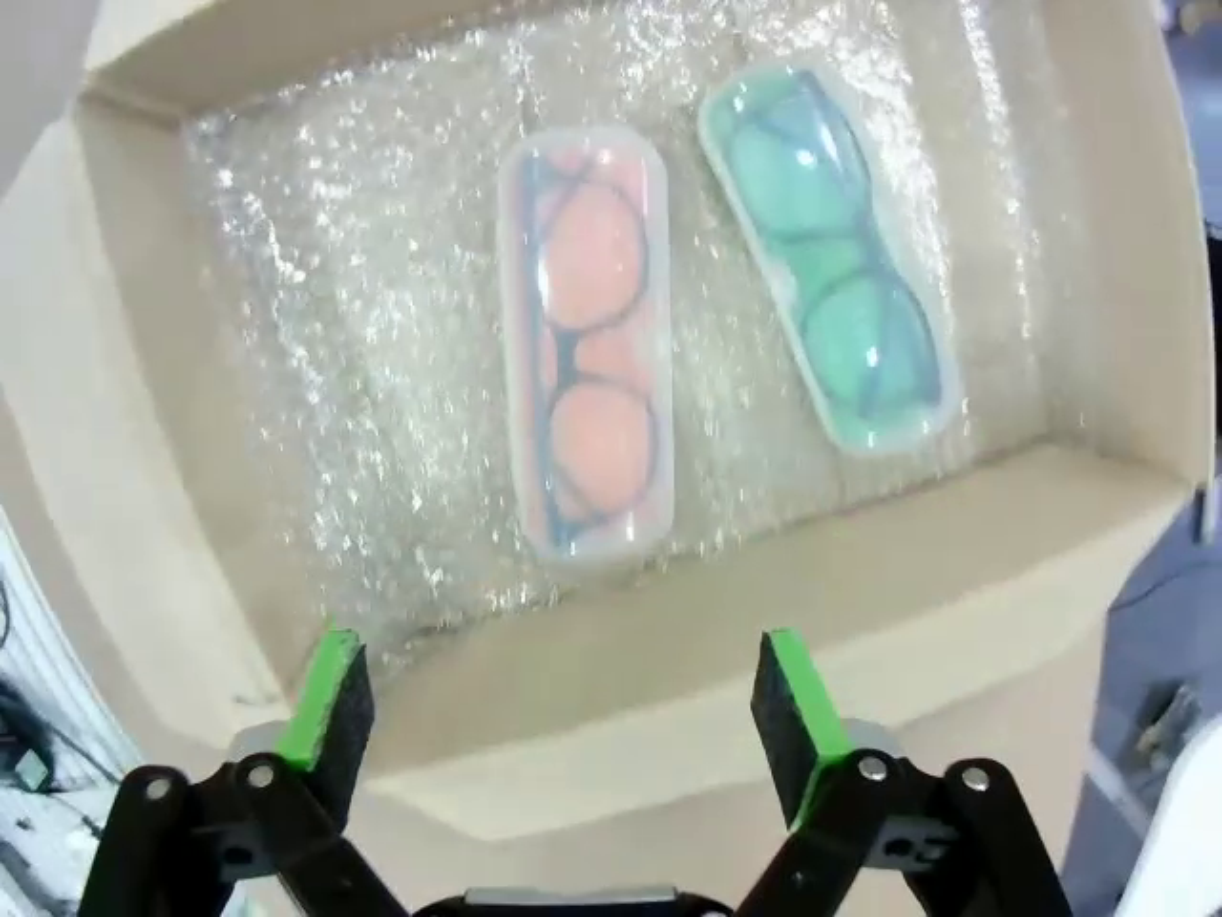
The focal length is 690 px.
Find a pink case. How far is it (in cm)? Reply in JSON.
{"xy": [587, 346], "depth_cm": 27.0}
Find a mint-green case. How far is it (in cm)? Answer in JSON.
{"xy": [831, 258], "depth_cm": 24.3}
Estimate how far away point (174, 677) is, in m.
0.235
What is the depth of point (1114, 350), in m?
0.243
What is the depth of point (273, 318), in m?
0.258
